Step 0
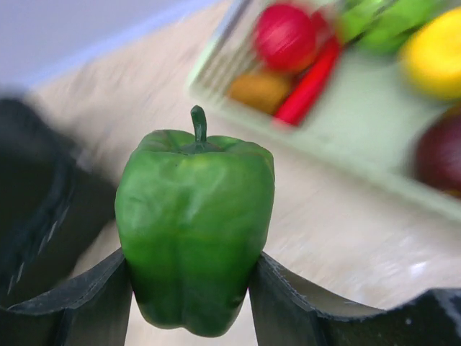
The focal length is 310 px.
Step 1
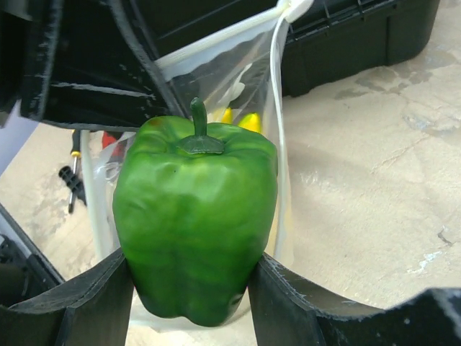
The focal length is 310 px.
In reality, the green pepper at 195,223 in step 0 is 5.4 cm wide.
